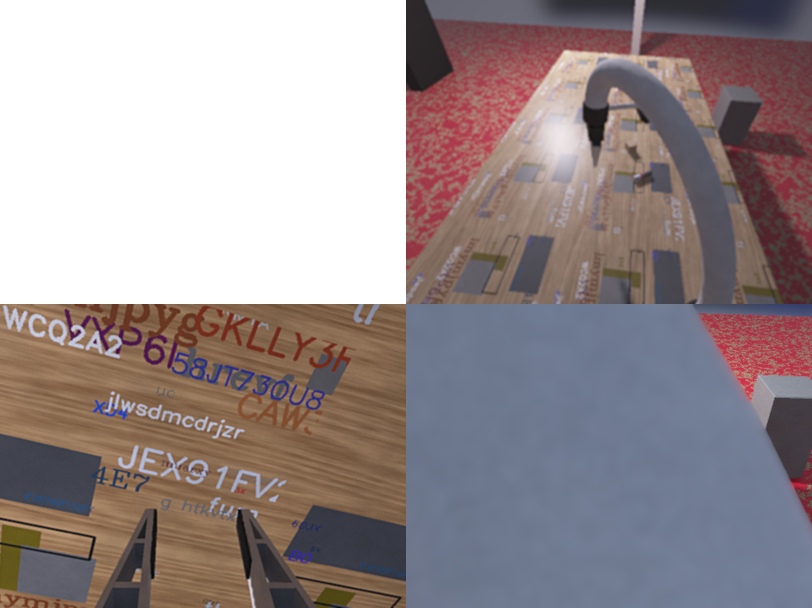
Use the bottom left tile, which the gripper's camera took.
What is the distance between the camera and the point at [374, 404] (centimetres)? No need to be exact. Answer in a sentence.
Answer: The depth of the point at [374, 404] is 34 cm.
depth from camera for the point at [398, 404]
Answer in centimetres. No need to be exact. Answer in a sentence.
Answer: Along the camera's viewing axis, the point at [398, 404] is 34 cm out.
Identify whichever of the point at [139, 495] and the point at [120, 317] lies farther from the camera. Answer in a sentence.
Answer: Checking the point at [139, 495] against the point at [120, 317], the farther from the camera turns out to be the point at [139, 495].
Give me the depth of the point at [184, 318]. Answer in centimetres. No need to be exact. Answer in a sentence.
Answer: The z-distance from the camera to the point at [184, 318] is 29 cm.
Is the point at [29, 332] less than 60 cm out from the lens?
Answer: Yep
Estimate how far from the lens the point at [103, 492] is. Answer in centimetres. No need to be exact. Answer in a sentence.
Answer: Looking through the camera, the point at [103, 492] is about 37 cm away.
I want to know how far the point at [374, 404] is from the point at [139, 495]. Answer in centimetres. No need to be exact. Answer in a sentence.
Answer: The segment joining the point at [374, 404] and the point at [139, 495] has a length of 21 cm.
